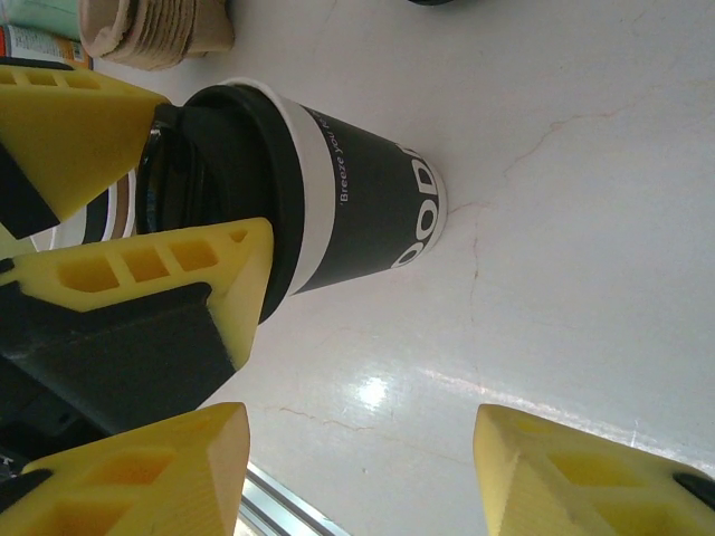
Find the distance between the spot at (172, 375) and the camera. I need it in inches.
Roughly 4.1 inches.
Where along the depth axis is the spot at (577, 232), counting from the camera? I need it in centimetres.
Estimated at 18.5 centimetres.
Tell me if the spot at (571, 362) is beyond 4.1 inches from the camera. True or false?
True
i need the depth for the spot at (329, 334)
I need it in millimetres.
Depth: 296 millimetres.
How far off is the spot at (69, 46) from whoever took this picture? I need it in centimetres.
I'd estimate 53.7 centimetres.
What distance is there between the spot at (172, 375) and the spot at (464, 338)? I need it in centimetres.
Best guess: 15.8 centimetres.
